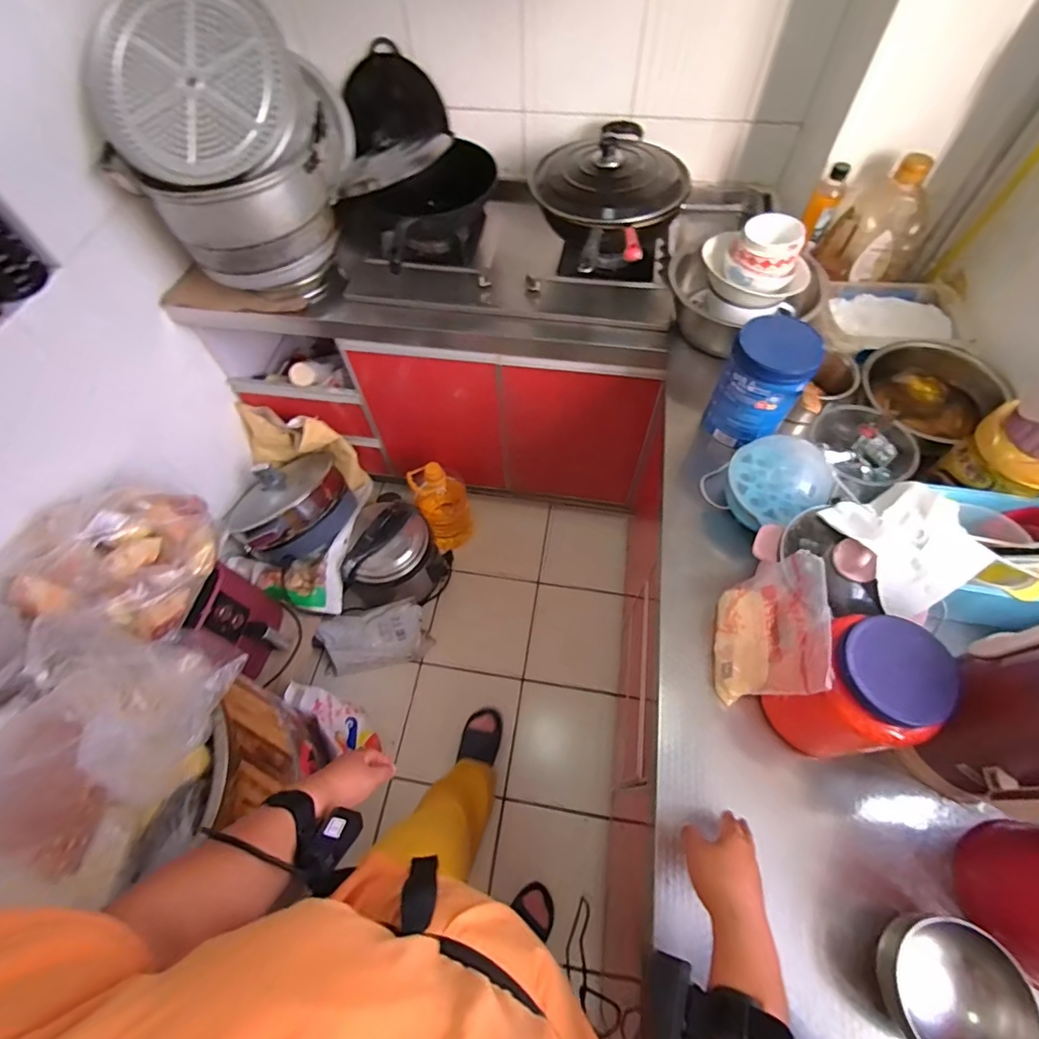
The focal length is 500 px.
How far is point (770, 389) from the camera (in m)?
0.74
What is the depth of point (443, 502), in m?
1.39
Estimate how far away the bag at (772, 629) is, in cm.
61.8
